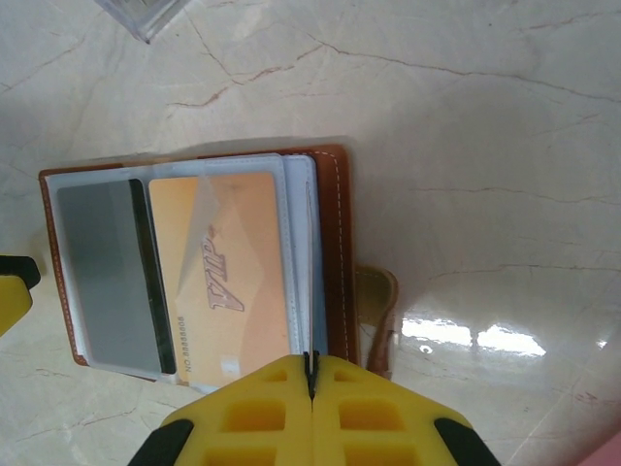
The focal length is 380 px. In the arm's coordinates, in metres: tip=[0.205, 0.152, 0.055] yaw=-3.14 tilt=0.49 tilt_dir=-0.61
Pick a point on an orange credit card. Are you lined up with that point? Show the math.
Orange credit card: pixel (228, 282)
Going straight down, the gripper lands at: (361, 313)
Offset right in the picture ≈ -0.048 m
Offset up in the picture ≈ 0.009 m
Picture right, in the arm's axes = (cos(yaw), sin(yaw)) = (cos(-3.14), sin(-3.14)) = (-1.000, -0.002)
Picture up, in the arm's axes = (-sin(yaw), cos(yaw)) = (0.002, -1.000)
Move = offset right · picture right + offset up · picture up = -0.048 · (-1.000, -0.002) + 0.009 · (0.002, -1.000) = (0.048, -0.009) m
Goal = tip + move = (0.205, 0.152) + (0.048, -0.009) = (0.253, 0.143) m
Length of the move = √(0.048² + (-0.009)²) = 0.049 m
Lined up (within 0.02 m)? 0.049 ≥ 0.02, so no
